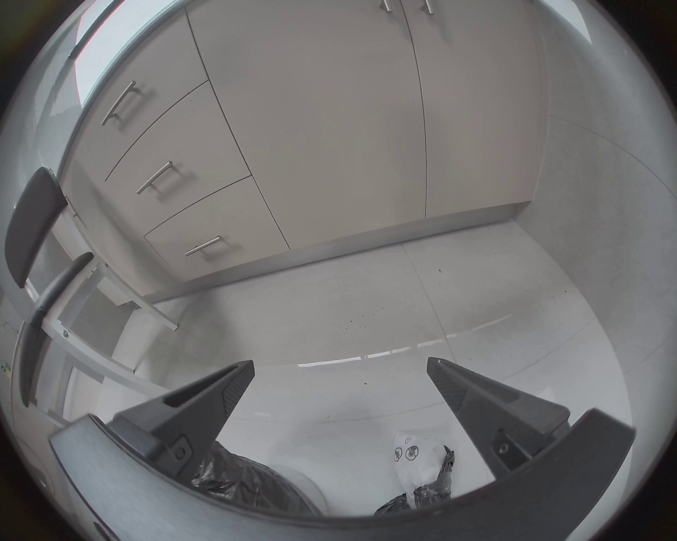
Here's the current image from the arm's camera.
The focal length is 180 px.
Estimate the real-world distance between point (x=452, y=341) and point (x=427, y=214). Straight line: 302 mm.
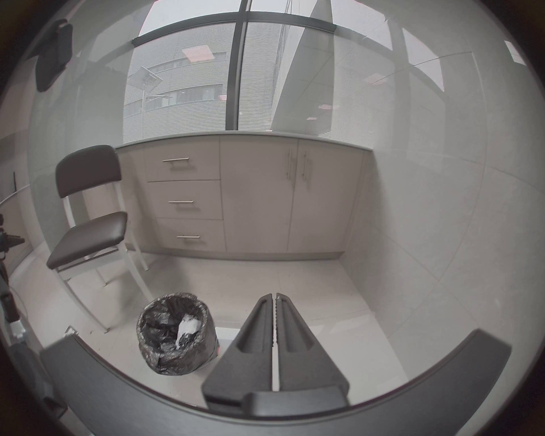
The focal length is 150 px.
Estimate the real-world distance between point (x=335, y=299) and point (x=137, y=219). Straight line: 1311 mm.
